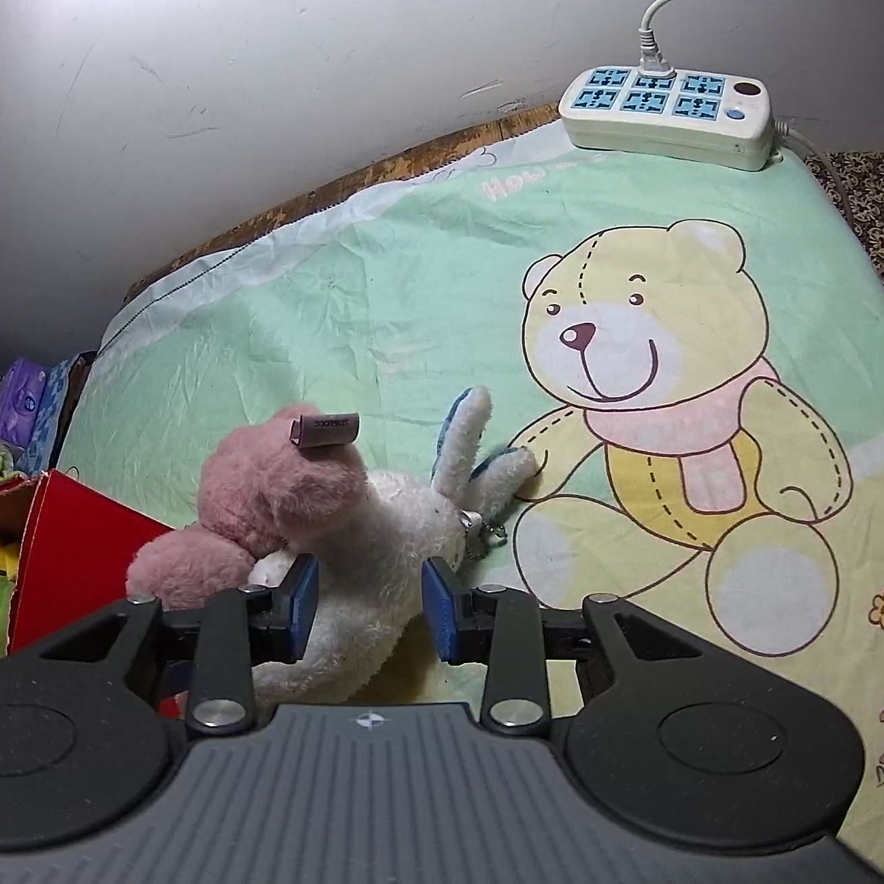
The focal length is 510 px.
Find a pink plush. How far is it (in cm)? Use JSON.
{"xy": [265, 492], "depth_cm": 16.0}
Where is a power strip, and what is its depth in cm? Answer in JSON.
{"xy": [692, 115], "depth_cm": 24.8}
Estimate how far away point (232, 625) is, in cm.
8.2
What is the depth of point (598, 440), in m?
0.236
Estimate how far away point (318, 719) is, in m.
0.056
